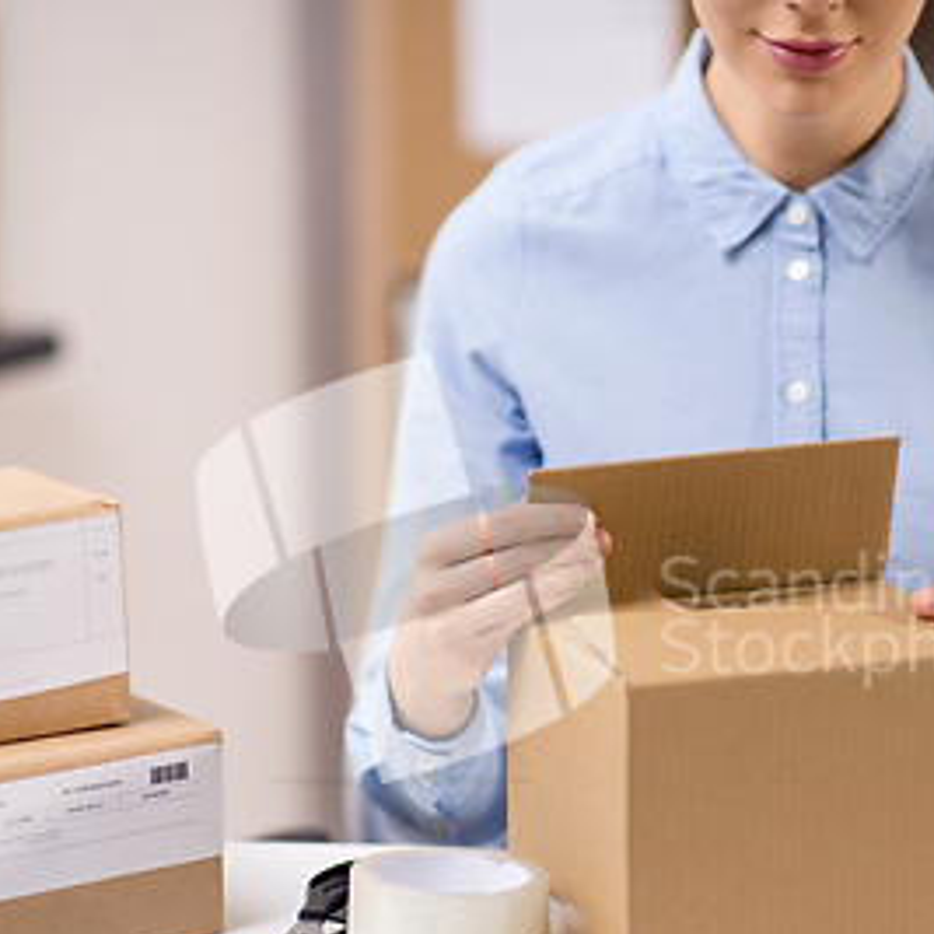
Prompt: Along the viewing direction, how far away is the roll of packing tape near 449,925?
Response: Approx. 4.7 ft

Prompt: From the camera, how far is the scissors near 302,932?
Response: Approx. 5.0 ft

